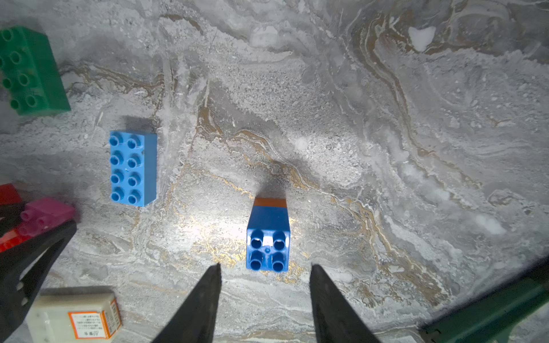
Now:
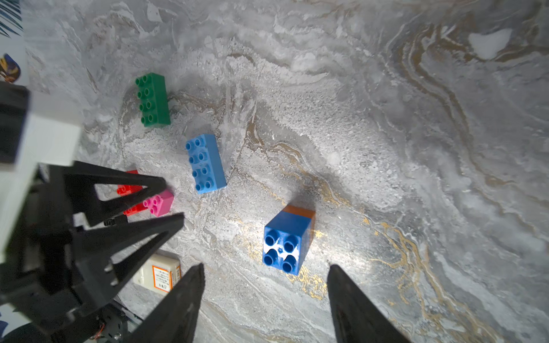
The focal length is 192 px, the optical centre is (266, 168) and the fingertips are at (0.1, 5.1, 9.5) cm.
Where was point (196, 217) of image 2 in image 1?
[133, 233]
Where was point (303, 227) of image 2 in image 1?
[285, 219]
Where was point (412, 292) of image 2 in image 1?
[369, 252]
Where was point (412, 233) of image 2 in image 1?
[369, 203]
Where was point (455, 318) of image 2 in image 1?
[398, 263]
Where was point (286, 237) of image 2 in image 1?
[274, 235]
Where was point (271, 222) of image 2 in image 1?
[251, 222]
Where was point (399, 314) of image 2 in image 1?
[361, 272]
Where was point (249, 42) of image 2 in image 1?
[192, 2]
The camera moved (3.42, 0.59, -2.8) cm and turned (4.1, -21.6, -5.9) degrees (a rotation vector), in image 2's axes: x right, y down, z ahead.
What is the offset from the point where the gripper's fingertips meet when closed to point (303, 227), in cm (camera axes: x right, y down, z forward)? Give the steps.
Same point in image 1: (285, 219)
Lens distortion: small
Without the rotation = (285, 219) rotated by (-4.1, 21.6, 5.9) degrees = (359, 247)
Parallax in x = 359 − 303 = 56 px
Pixels from centre = 359 − 266 = 93 px
Depth = (focal length × move right − pixels from centre × move ahead) / parallax = (192 × 3.42 − 93 × (-2.8)) / 56 = (656.64 − (-260.4)) / 56 = 917.04 / 56 = 16.4 cm
Right of the camera ≈ 3.1 cm
Down from the camera ≈ 4.7 cm
Offset = (right, down, depth) − fingertips = (3.1, 4.7, 16.4) − (0.1, 5.1, 9.5) = (3.0, -0.4, 6.9) cm
Between the fingers? no
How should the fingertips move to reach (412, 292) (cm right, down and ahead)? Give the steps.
Same point in image 1: (369, 252)
Lens distortion: small
Without the rotation = (369, 252) rotated by (-4.1, 21.6, 5.9) degrees = (486, 323)
Parallax in x = 486 − 412 = 74 px
Pixels from centre = 486 − 266 = 220 px
Depth = (focal length × move right − pixels from centre × move ahead) / parallax = (192 × 3.42 − 220 × (-2.8)) / 74 = (656.64 − (-616)) / 74 = 1272.64 / 74 = 17.2 cm
Right of the camera ≈ 13.2 cm
Down from the camera ≈ 10.4 cm
Offset = (right, down, depth) − fingertips = (13.2, 10.4, 17.2) − (0.1, 5.1, 9.5) = (13.1, 5.3, 7.7) cm
Between the fingers? no
